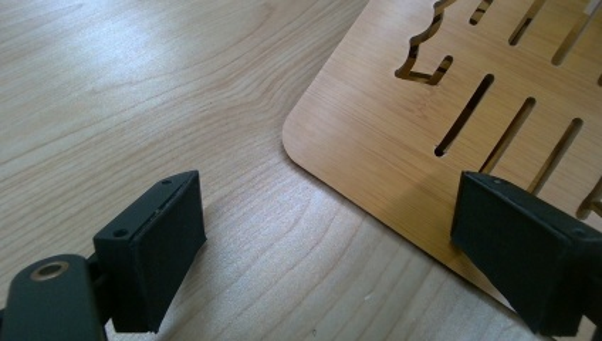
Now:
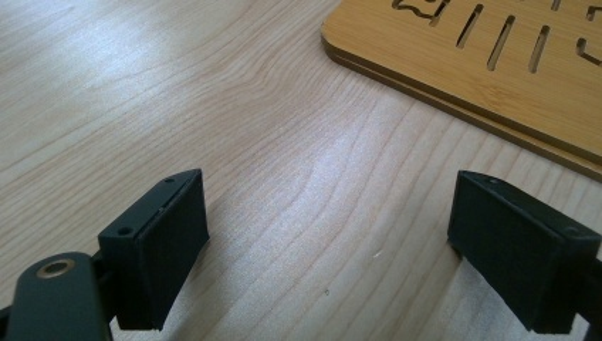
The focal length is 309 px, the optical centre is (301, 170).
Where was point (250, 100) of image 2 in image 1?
[253, 121]
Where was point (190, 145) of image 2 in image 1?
[188, 162]
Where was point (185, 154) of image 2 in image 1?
[181, 171]
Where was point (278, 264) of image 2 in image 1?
[267, 298]
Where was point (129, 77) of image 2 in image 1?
[132, 84]
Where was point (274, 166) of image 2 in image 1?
[272, 194]
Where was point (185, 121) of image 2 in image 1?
[185, 136]
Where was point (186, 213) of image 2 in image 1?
on the gripper
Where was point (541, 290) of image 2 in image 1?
on the gripper
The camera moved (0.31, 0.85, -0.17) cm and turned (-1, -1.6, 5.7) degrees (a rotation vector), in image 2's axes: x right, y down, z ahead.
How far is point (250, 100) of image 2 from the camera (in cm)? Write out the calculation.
In image 1: (253, 121)
Lens distortion: small
With the camera's turn undone = (253, 121) rotated by (1, 1.6, -5.7) degrees = (257, 120)
Disparity in y = 120 − 100 = 20 px
Pixels from centre = 120 − 170 = -50 px
Depth = (focal length × move down − pixels from centre × move ahead) / disparity = (309 × 0.85 − (-50) × (-0.17)) / 20 = (262.65 − 8.5) / 20 = 254.15 / 20 = 12.7 cm
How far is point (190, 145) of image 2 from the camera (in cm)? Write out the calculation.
In image 1: (188, 162)
Lens distortion: small
With the camera's turn undone = (188, 162) rotated by (1, 1.6, -5.7) degrees = (197, 167)
Disparity in y = 167 − 145 = 22 px
Pixels from centre = 167 − 170 = -3 px
Depth = (focal length × move down − pixels from centre × move ahead) / disparity = (309 × 0.85 − (-3) × (-0.17)) / 22 = (262.65 − 0.51) / 22 = 262.14 / 22 = 11.9 cm
